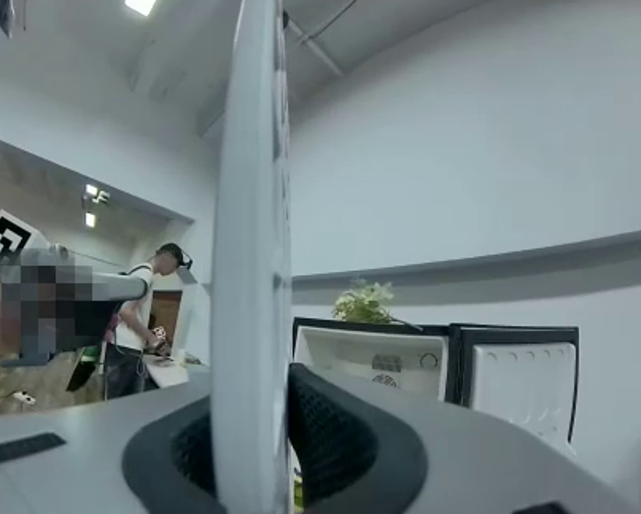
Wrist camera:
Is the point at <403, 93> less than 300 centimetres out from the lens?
yes
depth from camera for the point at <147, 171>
185 centimetres
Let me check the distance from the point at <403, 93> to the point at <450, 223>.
89 centimetres
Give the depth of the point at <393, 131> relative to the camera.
125 centimetres
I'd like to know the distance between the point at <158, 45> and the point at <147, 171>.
119 centimetres
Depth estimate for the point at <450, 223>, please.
95 centimetres
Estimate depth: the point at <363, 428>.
7 centimetres
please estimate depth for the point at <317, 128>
171 centimetres
